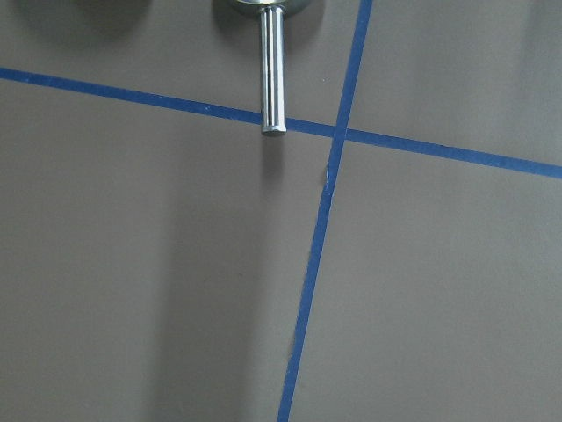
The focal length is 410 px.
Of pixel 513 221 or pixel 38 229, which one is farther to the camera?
pixel 38 229

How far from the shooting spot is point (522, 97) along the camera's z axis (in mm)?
333

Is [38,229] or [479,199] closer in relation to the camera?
[479,199]

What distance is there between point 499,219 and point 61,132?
391 mm

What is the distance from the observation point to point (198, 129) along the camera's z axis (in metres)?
0.357

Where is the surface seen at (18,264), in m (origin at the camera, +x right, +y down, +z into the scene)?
(-0.245, 0.051, 0.378)

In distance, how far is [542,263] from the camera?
0.338m

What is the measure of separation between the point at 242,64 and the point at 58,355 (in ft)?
1.036

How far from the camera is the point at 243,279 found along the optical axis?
1.180 feet

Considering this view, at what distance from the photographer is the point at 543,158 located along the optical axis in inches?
13.16

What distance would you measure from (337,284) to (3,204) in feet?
1.037

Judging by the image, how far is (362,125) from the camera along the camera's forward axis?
1.132 feet

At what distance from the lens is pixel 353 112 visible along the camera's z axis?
13.59 inches

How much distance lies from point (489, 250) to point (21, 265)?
0.419 metres

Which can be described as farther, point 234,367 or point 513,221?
point 234,367

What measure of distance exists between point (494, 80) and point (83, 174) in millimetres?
364

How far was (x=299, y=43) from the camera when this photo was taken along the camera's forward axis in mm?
346

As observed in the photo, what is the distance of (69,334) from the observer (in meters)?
0.376

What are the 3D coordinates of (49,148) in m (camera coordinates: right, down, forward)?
(-0.212, -0.056, 0.369)

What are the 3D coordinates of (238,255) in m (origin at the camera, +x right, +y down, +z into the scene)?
(-0.039, 0.040, 0.359)

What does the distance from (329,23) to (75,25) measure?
22.6 centimetres
